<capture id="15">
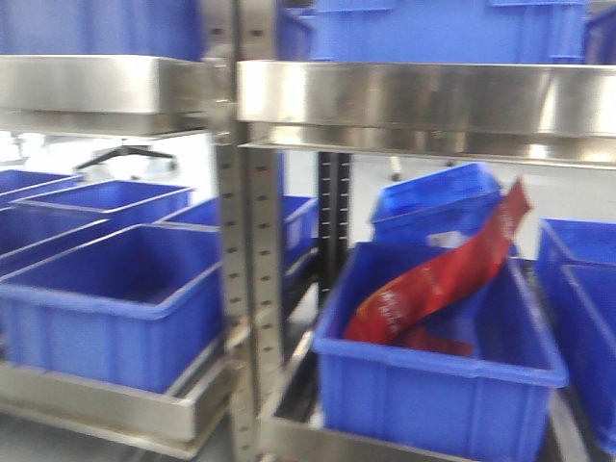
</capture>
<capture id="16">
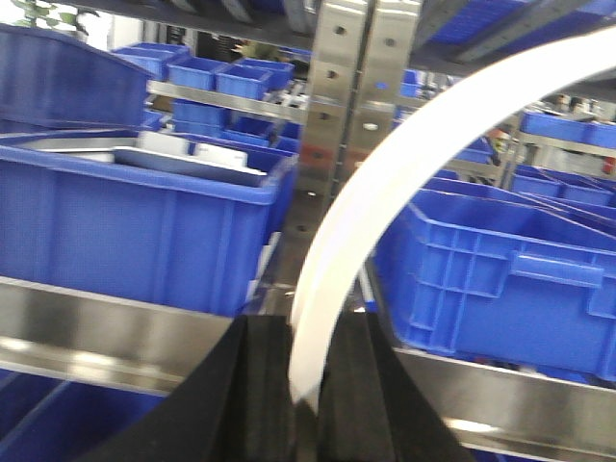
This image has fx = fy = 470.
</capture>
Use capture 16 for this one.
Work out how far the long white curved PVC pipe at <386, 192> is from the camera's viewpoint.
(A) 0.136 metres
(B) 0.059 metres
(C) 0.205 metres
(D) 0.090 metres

(D) 0.090 metres

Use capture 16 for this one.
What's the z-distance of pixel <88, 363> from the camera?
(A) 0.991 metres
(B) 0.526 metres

(B) 0.526 metres

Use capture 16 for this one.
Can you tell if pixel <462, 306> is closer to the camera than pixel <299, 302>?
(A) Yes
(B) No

(B) No

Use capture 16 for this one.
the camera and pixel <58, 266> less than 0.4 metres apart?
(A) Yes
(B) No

(B) No

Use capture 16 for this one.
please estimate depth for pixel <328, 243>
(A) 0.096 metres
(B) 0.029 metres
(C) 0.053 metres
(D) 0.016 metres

(A) 0.096 metres

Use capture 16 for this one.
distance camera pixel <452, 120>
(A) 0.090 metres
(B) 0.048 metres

(A) 0.090 metres

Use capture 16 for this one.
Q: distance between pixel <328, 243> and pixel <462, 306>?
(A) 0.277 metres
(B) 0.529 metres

(B) 0.529 metres

